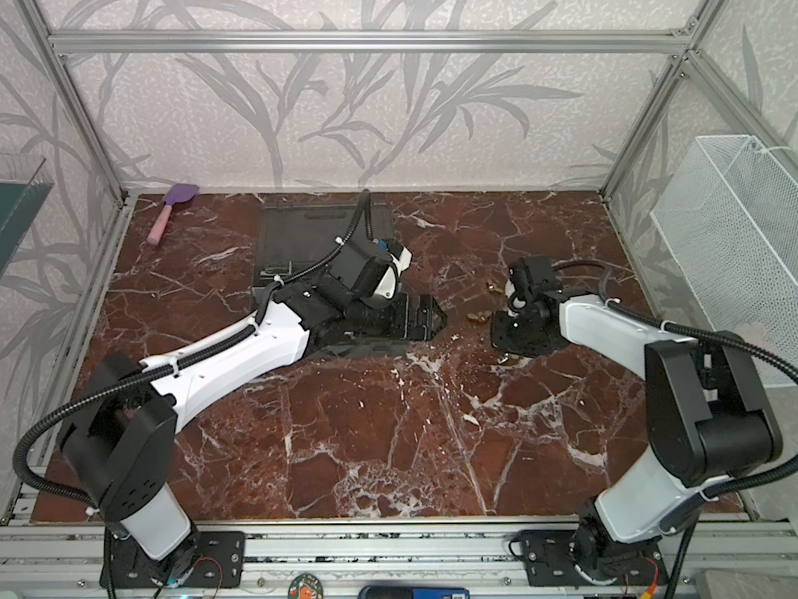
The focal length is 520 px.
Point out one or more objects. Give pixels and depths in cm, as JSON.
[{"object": "purple pink brush", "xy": [180, 193], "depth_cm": 124.9}, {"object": "aluminium frame crossbar", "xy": [66, 43], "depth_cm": 96.2}]
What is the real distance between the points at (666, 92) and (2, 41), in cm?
123.8
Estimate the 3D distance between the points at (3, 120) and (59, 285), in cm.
33.9
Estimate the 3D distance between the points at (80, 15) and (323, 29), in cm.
44.5
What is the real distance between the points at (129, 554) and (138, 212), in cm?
71.5
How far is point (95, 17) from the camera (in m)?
0.95
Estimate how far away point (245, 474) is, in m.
0.83
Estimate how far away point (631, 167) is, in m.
1.19
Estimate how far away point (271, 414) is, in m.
0.90
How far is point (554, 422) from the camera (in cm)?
88.8
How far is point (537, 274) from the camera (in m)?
0.79
